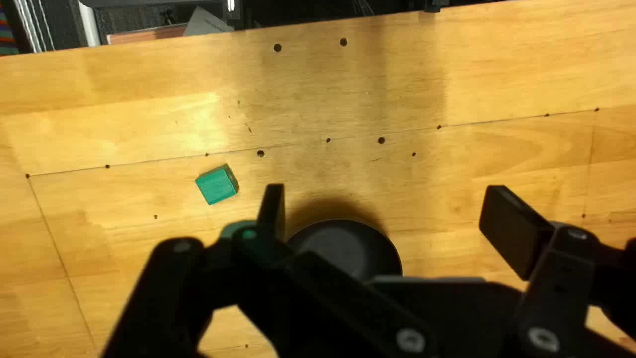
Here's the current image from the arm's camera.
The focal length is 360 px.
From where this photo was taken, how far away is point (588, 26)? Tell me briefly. Along the camera's viewing axis, point (588, 26) is 0.459 m out.
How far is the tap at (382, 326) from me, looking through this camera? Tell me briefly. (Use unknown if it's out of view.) unknown
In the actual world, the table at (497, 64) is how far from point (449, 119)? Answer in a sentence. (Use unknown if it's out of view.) Between the table at (497, 64) and point (449, 119), the distance is 0.089 m.
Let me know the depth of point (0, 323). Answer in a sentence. As far as I can tell, point (0, 323) is 0.533 m from the camera.
